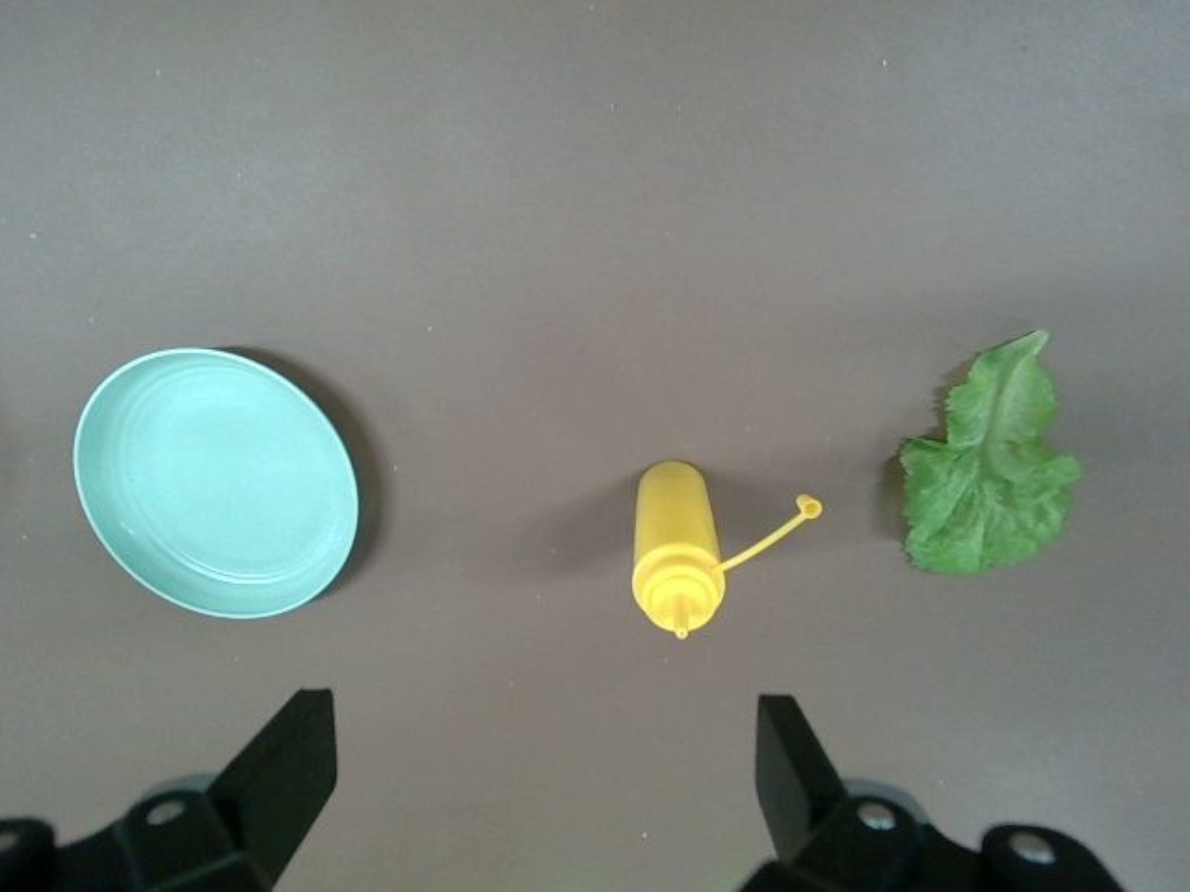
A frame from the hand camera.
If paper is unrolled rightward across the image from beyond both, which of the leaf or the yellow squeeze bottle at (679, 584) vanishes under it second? the leaf
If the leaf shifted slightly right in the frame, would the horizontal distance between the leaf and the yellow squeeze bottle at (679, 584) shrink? no
